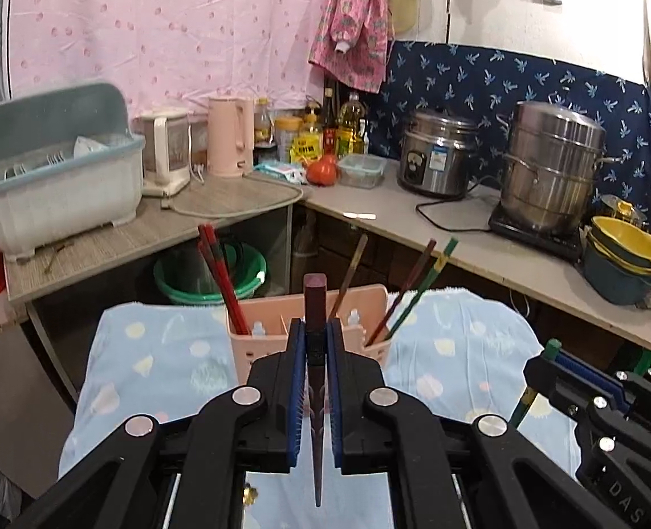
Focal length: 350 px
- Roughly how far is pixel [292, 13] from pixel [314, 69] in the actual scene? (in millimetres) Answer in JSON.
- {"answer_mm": 254}
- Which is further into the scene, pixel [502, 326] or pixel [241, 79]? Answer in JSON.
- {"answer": "pixel [241, 79]"}
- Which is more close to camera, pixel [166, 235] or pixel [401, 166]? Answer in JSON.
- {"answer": "pixel [166, 235]"}
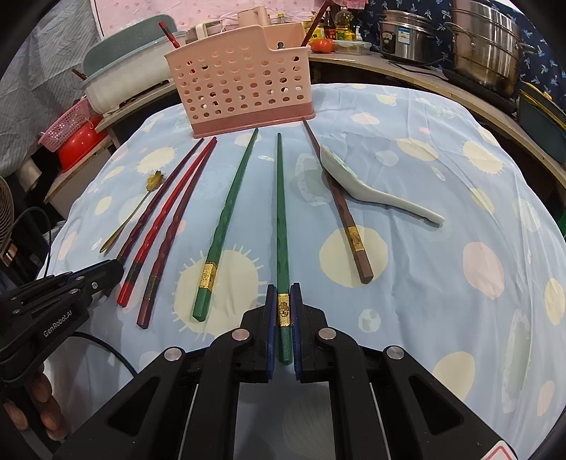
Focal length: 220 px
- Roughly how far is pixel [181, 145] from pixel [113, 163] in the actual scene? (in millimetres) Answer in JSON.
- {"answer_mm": 176}
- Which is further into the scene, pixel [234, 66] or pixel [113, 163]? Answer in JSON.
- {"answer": "pixel [113, 163]"}
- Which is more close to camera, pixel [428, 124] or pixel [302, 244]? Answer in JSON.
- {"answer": "pixel [302, 244]"}
